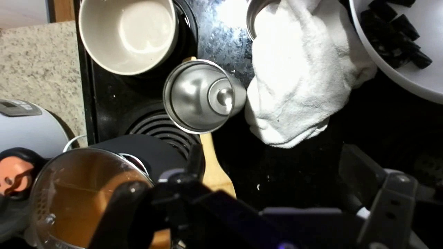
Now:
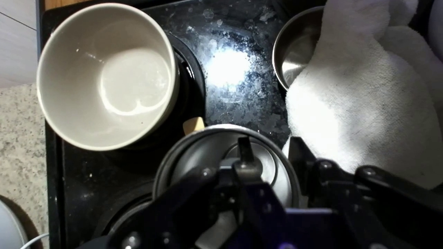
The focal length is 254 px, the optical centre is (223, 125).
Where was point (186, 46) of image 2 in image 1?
[185, 1]
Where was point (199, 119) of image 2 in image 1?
[193, 58]
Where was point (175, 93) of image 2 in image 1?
[176, 38]
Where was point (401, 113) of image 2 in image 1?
[319, 61]
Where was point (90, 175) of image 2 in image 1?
[114, 95]
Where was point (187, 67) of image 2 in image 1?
[185, 18]
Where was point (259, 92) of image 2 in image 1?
[237, 42]
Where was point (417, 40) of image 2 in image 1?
[341, 10]
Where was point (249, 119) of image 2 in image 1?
[228, 61]
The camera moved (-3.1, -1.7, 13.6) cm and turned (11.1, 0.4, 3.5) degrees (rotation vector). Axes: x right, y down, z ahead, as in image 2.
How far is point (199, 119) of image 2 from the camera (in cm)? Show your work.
Same point in image 1: (193, 58)
Lens distortion: small
With the camera's turn undone = (193, 58) rotated by (-11.1, -0.4, -3.5) degrees = (190, 111)
Shift in x = 190 - 199 = -9 px, too small to triangulate
Depth ≈ 31.6 cm
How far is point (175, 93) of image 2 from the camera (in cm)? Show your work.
Same point in image 1: (176, 38)
Lens distortion: small
With the camera's turn undone = (176, 38) rotated by (-11.1, -0.4, -3.5) degrees = (173, 93)
Shift in x = 173 - 175 = -2 px, too small to triangulate
Depth ≈ 25.9 cm
